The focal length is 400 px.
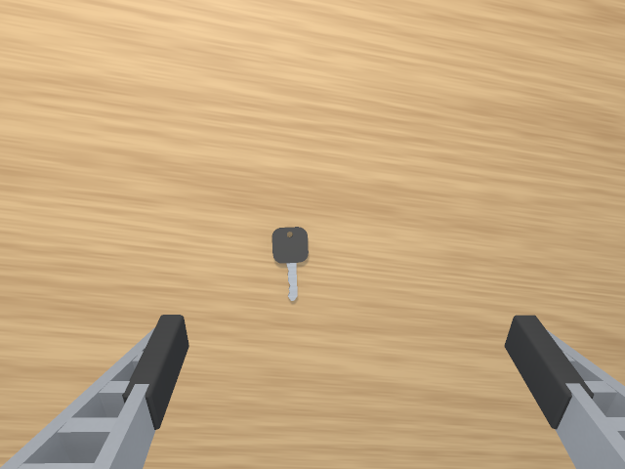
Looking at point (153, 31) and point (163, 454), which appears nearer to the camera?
point (153, 31)

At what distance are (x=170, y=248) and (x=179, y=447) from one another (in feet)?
0.443

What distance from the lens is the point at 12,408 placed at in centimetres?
25.7

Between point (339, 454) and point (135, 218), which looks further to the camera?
point (339, 454)

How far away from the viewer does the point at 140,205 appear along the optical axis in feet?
0.838

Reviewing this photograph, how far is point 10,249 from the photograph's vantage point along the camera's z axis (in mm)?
248

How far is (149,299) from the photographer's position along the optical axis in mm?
262

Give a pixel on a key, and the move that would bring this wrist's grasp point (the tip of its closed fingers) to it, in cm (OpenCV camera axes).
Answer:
(290, 252), offset (-2.4, -1.3, 16.4)

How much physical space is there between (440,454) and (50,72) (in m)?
0.366

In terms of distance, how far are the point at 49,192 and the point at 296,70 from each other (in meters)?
0.171

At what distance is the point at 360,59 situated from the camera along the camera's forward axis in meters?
0.265

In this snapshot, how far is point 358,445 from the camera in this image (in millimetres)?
291

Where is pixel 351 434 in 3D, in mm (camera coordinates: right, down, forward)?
(28, 143, 289)

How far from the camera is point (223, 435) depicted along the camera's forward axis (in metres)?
0.277

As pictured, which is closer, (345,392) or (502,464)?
(345,392)

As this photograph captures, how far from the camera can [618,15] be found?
0.286 m

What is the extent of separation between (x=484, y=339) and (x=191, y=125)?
9.93 inches

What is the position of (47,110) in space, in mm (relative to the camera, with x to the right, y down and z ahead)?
(-159, -74, 243)
